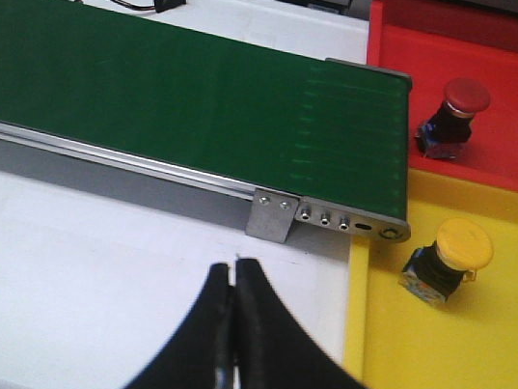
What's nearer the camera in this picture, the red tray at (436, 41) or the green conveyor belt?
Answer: green conveyor belt
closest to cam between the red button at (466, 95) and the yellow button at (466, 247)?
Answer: yellow button
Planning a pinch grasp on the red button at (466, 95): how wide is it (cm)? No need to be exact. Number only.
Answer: 4
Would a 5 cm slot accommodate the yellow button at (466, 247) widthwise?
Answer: yes
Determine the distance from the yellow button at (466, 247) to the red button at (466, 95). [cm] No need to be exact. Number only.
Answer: 15
